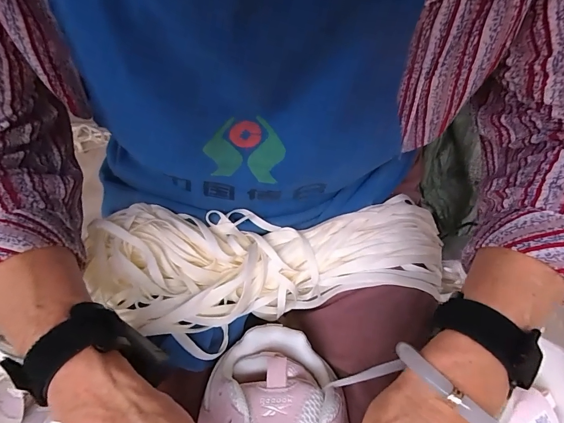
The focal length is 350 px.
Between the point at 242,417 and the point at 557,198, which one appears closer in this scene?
the point at 557,198

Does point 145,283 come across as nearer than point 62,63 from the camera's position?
No

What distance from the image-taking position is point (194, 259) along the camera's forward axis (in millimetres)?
326

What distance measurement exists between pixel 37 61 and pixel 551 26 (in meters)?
0.303

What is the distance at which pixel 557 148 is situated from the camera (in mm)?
221

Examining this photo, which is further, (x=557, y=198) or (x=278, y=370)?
(x=278, y=370)

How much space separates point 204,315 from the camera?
30.8 cm

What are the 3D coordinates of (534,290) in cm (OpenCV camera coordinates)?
(14.3, 4.4, 19.5)

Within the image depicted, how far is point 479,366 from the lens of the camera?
0.610ft

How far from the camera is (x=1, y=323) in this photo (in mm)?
199

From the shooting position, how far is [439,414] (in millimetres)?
183

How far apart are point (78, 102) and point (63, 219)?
0.090 metres

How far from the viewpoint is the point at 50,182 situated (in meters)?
0.253

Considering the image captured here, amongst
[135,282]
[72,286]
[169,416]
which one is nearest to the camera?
[169,416]

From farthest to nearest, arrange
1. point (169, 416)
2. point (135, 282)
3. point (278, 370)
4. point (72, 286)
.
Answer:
point (135, 282)
point (278, 370)
point (72, 286)
point (169, 416)

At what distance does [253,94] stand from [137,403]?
0.642 ft

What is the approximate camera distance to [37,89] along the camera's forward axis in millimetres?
244

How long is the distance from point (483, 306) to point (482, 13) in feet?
0.552

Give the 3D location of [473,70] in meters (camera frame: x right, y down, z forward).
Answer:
(0.124, -0.091, 0.223)

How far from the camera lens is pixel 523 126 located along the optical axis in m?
0.252

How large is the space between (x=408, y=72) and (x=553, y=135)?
0.102 meters

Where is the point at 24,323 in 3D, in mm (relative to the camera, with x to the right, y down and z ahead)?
(-145, 63, 193)

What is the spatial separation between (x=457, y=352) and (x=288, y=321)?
0.190 meters
